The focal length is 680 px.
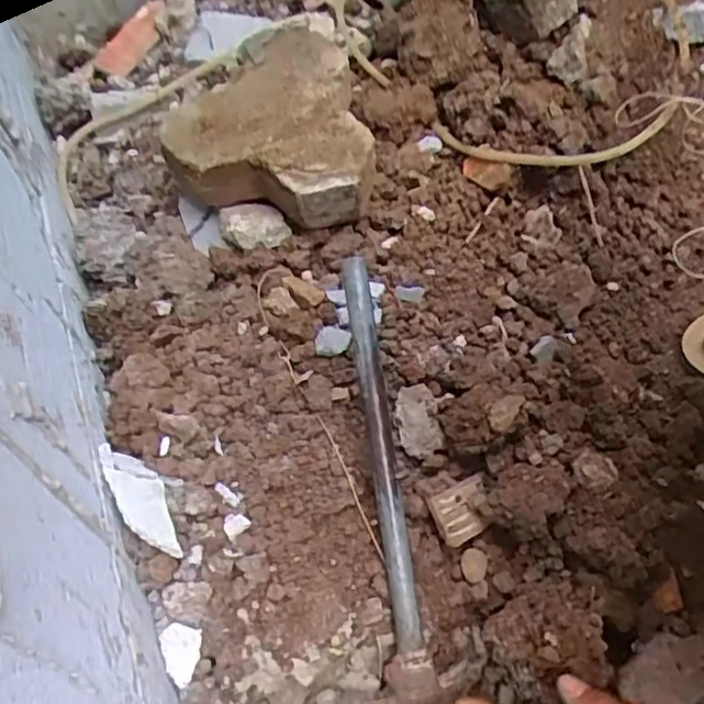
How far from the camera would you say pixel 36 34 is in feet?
3.337

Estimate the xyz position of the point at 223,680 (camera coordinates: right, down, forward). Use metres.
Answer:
(-0.084, 0.216, 0.449)

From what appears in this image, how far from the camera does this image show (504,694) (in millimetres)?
479

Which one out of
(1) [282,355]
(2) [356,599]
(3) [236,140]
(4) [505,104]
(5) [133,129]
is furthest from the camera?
(5) [133,129]

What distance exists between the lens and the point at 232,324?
0.587 metres

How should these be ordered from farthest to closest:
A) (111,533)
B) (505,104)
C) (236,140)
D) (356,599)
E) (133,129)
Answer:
(133,129)
(505,104)
(236,140)
(356,599)
(111,533)

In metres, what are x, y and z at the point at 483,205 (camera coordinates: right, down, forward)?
(0.128, -0.141, 0.658)

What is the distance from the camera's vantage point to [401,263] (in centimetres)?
63.2

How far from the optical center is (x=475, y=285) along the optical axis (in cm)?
62.5

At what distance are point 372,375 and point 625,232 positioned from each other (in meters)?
0.372

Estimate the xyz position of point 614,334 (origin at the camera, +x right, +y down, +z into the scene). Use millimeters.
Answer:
(251, -17, 647)

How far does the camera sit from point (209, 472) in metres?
0.486

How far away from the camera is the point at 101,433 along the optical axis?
51.2cm

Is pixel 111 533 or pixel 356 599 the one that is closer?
pixel 111 533

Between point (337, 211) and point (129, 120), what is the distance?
375mm

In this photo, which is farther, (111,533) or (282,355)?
(282,355)

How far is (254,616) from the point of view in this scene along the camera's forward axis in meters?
0.460

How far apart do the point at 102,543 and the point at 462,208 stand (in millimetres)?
443

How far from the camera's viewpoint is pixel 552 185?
26.48 inches

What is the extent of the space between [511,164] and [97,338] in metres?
0.420

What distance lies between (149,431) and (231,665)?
173 millimetres

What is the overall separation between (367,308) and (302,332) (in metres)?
0.085

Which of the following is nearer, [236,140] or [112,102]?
[236,140]
